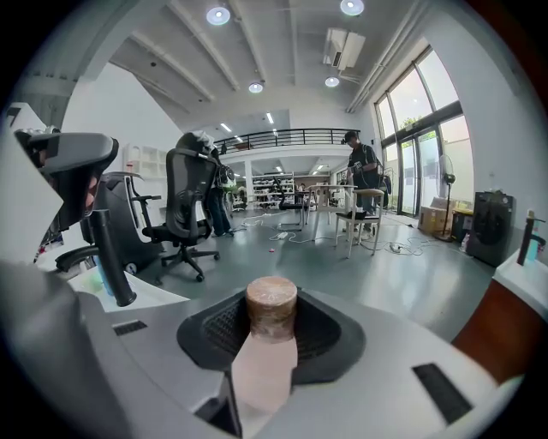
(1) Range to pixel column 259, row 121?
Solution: 5.27 meters
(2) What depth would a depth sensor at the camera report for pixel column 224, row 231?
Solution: 2.35 meters
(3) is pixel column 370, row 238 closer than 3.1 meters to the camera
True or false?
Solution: True
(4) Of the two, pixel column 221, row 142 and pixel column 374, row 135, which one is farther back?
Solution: Pixel column 221, row 142
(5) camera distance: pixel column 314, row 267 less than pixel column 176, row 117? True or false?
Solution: True
